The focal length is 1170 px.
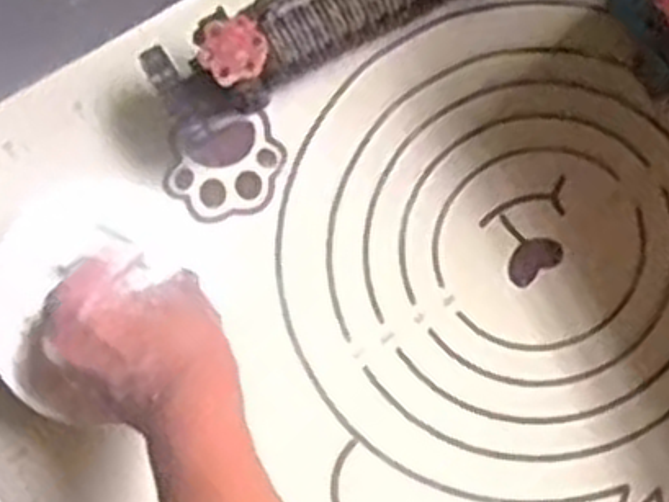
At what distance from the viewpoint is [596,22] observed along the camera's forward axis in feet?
2.296

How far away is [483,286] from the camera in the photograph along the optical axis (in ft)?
2.251

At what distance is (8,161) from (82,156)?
4.5 cm

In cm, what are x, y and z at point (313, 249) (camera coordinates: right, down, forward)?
(-1.2, -0.1, 69.5)

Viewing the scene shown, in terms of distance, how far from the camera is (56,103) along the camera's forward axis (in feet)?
2.346

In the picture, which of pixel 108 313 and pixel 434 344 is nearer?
pixel 108 313

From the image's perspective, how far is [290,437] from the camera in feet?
2.221

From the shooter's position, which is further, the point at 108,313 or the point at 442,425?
the point at 442,425

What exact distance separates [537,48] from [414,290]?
16.6 centimetres

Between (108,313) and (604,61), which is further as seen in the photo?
(604,61)

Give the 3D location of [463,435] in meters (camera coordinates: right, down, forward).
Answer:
(0.074, 0.106, 0.675)

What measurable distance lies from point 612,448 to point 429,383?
11.0cm

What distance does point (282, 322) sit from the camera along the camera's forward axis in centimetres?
68.9

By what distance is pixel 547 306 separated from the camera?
682 mm

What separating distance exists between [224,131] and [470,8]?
16.9 cm

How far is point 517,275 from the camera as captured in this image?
685 millimetres

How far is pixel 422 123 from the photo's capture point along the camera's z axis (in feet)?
2.304

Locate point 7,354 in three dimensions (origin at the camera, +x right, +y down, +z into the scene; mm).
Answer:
(-170, 53, 631)

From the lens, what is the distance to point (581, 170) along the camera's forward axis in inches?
27.09

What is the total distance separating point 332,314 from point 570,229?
0.486ft

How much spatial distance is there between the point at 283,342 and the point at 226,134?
130 millimetres
